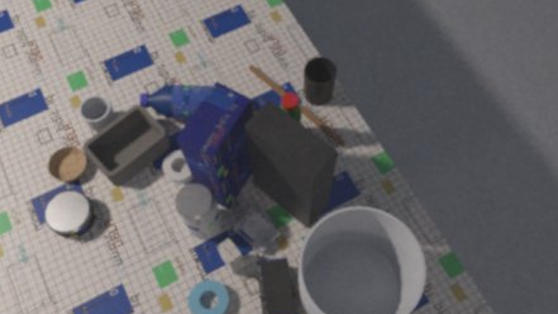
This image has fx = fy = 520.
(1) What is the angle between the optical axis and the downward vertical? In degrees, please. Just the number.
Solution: 25
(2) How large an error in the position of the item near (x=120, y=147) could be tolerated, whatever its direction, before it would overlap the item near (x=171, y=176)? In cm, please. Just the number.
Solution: 1.9
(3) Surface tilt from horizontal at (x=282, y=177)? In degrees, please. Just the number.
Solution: 90
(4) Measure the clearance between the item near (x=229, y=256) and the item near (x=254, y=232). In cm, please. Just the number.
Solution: 3.0
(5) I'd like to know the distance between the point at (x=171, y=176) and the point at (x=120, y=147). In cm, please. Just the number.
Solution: 12.8
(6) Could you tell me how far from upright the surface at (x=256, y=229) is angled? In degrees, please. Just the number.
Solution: 90
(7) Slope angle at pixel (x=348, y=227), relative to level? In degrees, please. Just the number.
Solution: 88
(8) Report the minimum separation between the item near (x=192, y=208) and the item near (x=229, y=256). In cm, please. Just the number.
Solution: 4.4
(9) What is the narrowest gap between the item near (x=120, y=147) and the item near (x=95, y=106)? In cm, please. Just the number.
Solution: 1.4
